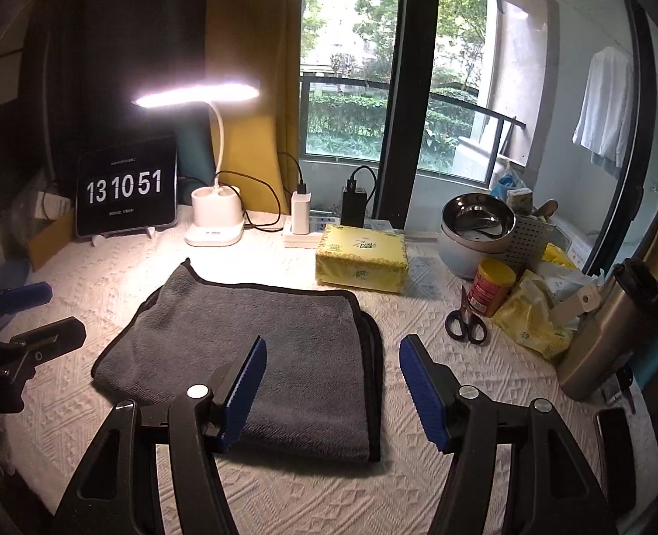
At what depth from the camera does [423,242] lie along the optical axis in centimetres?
48.4

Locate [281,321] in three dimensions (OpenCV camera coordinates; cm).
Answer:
(-5.4, 6.1, 29.6)

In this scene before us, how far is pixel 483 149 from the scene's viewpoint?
6.230ft

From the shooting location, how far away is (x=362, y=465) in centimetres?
17.6

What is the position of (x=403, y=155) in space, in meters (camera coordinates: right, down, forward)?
(0.153, -0.233, 0.511)

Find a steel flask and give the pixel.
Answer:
(607,328)

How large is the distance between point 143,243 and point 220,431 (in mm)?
477

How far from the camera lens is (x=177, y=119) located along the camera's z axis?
15.36 inches

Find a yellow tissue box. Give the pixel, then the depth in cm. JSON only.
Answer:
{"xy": [363, 258], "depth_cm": 33.7}

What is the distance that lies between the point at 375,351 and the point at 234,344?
150 mm

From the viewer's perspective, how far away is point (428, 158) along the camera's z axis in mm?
2188

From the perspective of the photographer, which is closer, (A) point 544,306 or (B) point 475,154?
(A) point 544,306

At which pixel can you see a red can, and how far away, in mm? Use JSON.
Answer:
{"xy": [492, 288], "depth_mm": 303}

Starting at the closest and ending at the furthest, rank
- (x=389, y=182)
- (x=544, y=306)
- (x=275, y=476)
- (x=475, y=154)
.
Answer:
(x=275, y=476) < (x=544, y=306) < (x=389, y=182) < (x=475, y=154)

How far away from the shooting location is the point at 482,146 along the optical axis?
6.247 ft

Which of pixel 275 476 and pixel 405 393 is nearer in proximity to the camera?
pixel 275 476

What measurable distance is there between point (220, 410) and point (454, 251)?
14.90 inches

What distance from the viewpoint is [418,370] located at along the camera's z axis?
90mm

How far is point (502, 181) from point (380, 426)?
44.2cm

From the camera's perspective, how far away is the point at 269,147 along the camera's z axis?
39.5 cm
